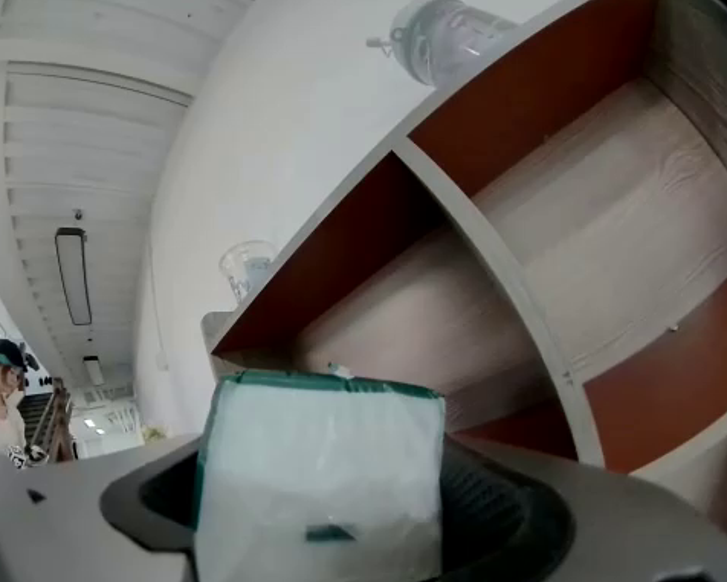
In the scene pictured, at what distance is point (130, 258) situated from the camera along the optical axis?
1508mm

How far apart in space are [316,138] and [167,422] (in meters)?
1.694

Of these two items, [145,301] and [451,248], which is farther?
[145,301]

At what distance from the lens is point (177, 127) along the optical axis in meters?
1.049

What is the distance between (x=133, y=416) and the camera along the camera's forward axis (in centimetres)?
294.7

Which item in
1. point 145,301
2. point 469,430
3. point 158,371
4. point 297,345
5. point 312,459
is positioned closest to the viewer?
point 312,459

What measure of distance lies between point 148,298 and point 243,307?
168.6cm

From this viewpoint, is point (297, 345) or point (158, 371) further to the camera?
point (158, 371)

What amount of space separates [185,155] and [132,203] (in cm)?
98.6

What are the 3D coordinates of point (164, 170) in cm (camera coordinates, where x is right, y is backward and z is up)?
(-126.8, -113.1, 86.9)

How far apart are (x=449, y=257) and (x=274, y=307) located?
191 mm

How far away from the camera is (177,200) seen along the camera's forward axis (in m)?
0.819

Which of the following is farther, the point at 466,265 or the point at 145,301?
the point at 145,301

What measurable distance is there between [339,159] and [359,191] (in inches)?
8.53

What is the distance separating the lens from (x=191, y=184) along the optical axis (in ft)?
2.340

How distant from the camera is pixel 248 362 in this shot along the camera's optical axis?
0.286 metres

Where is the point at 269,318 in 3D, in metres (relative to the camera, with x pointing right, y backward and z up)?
(-0.109, -0.252, -0.031)

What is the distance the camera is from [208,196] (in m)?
0.596

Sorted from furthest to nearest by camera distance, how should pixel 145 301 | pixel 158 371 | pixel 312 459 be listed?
1. pixel 145 301
2. pixel 158 371
3. pixel 312 459

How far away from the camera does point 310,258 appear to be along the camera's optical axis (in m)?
0.190

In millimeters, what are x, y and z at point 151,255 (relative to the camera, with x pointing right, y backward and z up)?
(-1391, -1167, 290)

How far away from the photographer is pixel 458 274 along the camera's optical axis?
9.17 inches

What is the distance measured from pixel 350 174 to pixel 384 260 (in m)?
0.127
